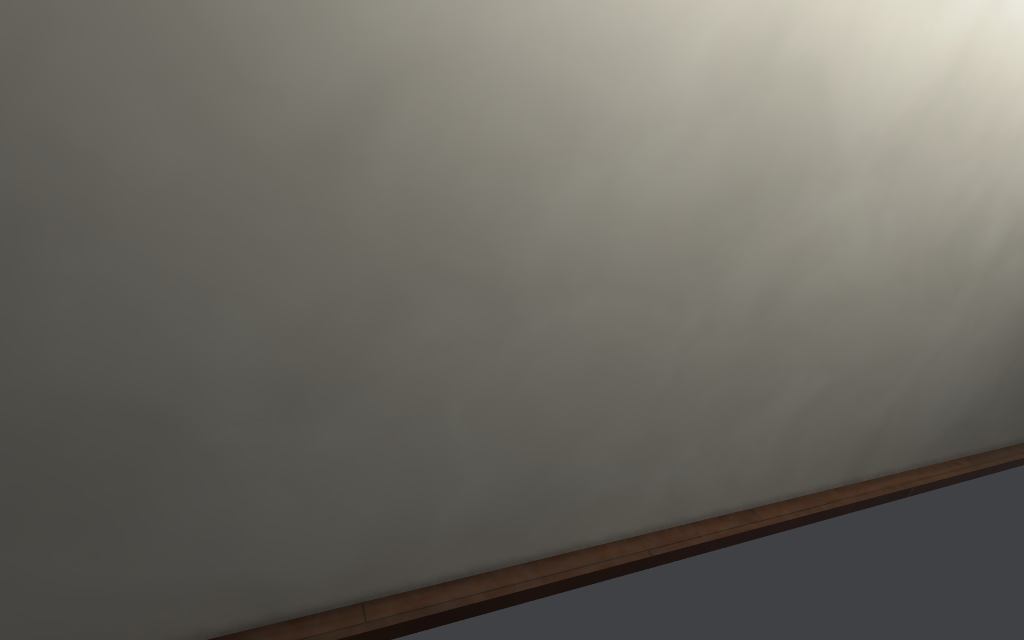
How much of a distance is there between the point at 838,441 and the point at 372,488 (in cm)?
148.3

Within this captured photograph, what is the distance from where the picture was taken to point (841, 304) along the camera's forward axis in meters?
1.404

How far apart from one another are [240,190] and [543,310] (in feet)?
1.793

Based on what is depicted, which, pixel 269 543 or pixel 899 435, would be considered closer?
pixel 269 543

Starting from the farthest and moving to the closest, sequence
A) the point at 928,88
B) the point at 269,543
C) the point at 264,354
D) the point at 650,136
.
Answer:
the point at 928,88 → the point at 269,543 → the point at 650,136 → the point at 264,354

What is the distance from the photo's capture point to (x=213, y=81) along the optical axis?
0.672m

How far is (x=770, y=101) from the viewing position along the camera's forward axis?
102.3cm

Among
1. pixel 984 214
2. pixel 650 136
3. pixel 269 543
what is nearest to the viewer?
pixel 650 136

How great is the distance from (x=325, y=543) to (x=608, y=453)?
658 mm

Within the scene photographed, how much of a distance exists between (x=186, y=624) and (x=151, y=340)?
61.8cm

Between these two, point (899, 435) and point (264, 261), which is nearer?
point (264, 261)

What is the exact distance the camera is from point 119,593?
3.102 ft

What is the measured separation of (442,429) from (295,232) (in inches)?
18.76

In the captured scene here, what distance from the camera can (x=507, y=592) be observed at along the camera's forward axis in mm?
1283

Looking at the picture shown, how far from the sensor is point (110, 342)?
759 mm

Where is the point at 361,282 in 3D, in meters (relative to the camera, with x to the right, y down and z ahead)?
(-0.241, -0.060, 0.865)

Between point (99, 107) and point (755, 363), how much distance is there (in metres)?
1.378

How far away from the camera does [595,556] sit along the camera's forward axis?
142.6 centimetres

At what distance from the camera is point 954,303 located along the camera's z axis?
1.629 metres

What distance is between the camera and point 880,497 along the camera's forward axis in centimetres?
188.7

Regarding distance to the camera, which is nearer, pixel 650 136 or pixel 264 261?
pixel 264 261

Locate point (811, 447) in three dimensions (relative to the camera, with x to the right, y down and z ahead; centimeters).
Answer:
(93.3, 39.7, 168.0)

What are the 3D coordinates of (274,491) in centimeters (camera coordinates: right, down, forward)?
(-43.0, 31.1, 97.7)
